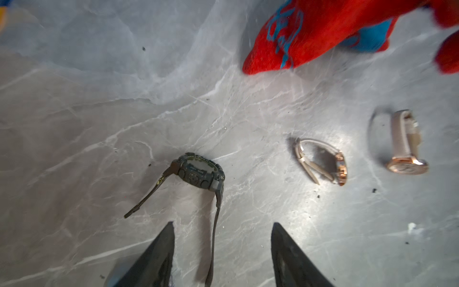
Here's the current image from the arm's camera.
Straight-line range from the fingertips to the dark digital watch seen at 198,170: 8 centimetres.
